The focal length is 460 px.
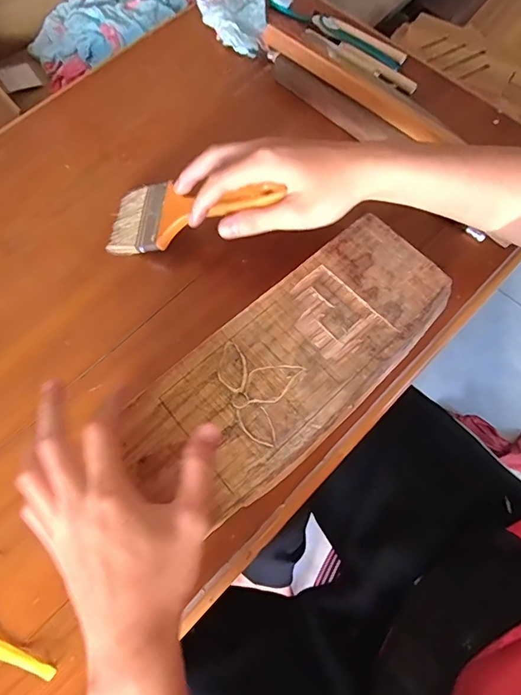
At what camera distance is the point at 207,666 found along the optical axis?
1.365 feet

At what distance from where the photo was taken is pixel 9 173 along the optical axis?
1.586 feet

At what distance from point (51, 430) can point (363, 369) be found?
23.2cm

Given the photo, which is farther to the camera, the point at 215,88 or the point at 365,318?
the point at 215,88

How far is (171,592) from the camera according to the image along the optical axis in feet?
0.892

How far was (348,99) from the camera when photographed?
481mm

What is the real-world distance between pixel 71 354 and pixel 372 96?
1.281 ft

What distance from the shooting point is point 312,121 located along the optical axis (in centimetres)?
51.2

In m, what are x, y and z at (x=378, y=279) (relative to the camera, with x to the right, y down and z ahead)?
(0.101, -0.059, 0.394)

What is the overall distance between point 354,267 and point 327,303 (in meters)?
0.042

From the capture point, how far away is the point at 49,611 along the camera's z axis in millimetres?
354

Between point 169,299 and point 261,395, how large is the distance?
14.0 centimetres

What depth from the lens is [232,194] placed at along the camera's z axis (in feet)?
1.252

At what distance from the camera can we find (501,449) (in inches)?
40.53

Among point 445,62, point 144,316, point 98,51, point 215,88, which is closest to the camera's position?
point 144,316

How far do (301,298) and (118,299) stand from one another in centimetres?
17.5

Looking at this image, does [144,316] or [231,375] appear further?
[144,316]

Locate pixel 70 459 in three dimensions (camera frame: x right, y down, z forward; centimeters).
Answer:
(-12.4, 7.3, 30.1)

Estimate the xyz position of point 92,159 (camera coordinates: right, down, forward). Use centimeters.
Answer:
(-18.2, -20.3, 49.3)

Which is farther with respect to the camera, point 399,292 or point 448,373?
point 448,373

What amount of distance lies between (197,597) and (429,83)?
0.573 m

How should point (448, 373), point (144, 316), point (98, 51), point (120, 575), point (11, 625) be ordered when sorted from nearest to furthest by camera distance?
1. point (120, 575)
2. point (11, 625)
3. point (144, 316)
4. point (98, 51)
5. point (448, 373)

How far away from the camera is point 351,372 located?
36.9cm
